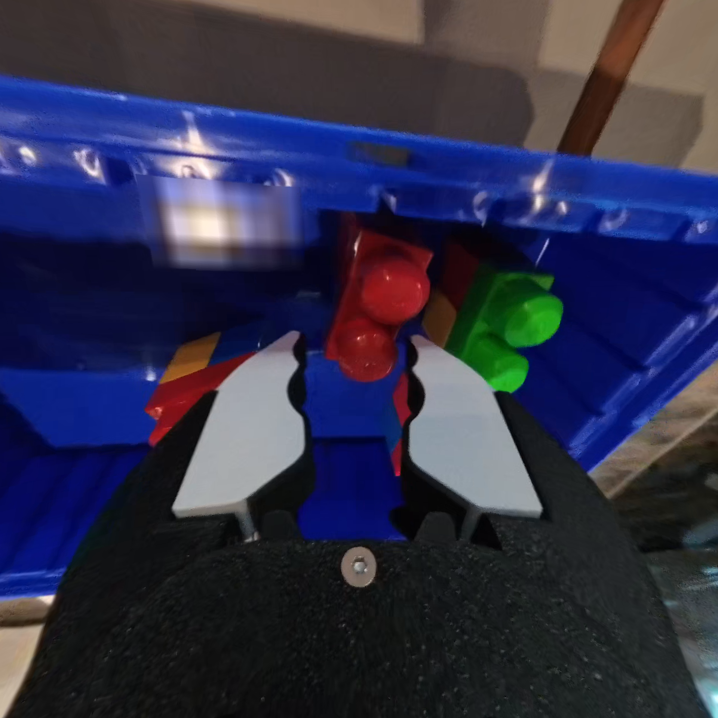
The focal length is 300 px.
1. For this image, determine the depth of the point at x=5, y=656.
2609mm
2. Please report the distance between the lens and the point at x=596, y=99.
146mm
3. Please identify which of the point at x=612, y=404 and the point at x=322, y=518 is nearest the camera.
the point at x=612, y=404
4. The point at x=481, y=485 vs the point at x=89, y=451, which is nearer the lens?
the point at x=481, y=485
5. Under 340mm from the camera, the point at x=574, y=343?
yep
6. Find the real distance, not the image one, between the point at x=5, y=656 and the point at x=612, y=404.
4765mm
